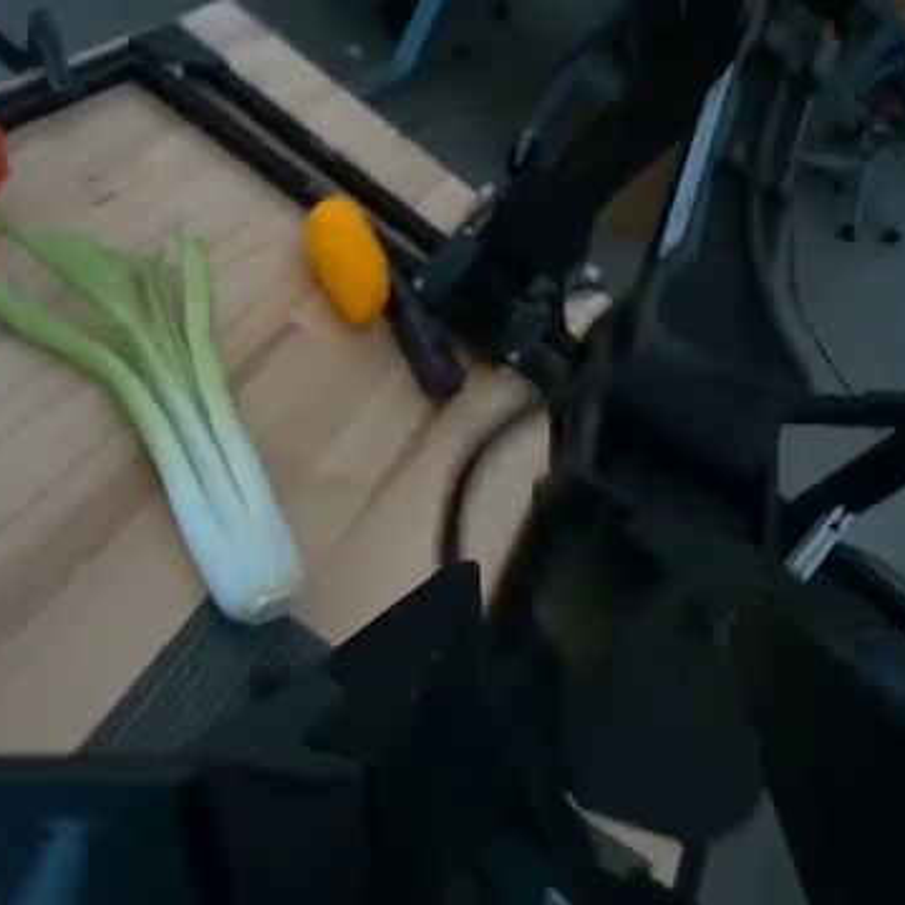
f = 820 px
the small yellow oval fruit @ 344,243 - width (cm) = 5.9
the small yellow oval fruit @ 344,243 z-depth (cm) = 67.7
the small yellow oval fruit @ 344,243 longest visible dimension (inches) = 4.4
